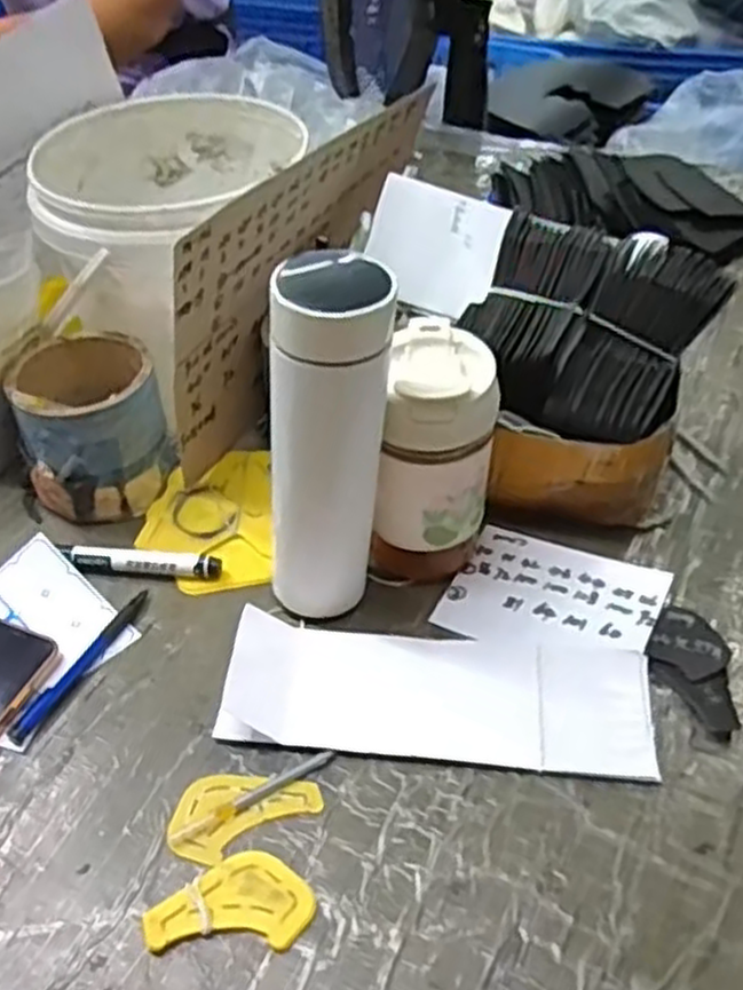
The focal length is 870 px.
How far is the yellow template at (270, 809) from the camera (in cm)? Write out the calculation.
Opposite edges: (170, 851), (315, 781)
Physical size parallel to the image plane ~ 9.2 cm
Size in the image = sqrt((315 - 170)**2 + (851 - 781)**2) = 161 px
Distance from the camera = focal length * physical size / size in the image = 870 * 9.2 / 161 = 49.7 cm
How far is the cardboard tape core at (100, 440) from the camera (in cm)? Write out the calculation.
Opposite edges: (89, 333), (89, 524)
Physical size parallel to the image plane ~ 14.6 cm
Size in the image = 524 - 333 = 191 px
Distance from the camera = focal length * physical size / size in the image = 870 * 14.6 / 191 = 66.5 cm
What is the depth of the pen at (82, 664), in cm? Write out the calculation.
Opposite edges: (147, 590), (10, 743)
Physical size parallel to the image plane ~ 13.5 cm
Size in the image = sqrt((147 - 10)**2 + (743 - 590)**2) = 205 px
Distance from the camera = focal length * physical size / size in the image = 870 * 13.5 / 205 = 57.3 cm
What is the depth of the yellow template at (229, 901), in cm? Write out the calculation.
Opposite edges: (143, 914), (316, 911)
Physical size parallel to the image plane ~ 8.9 cm
Size in the image = sqrt((316 - 143)**2 + (914 - 911)**2) = 173 px
Distance from the camera = focal length * physical size / size in the image = 870 * 8.9 / 173 = 44.8 cm
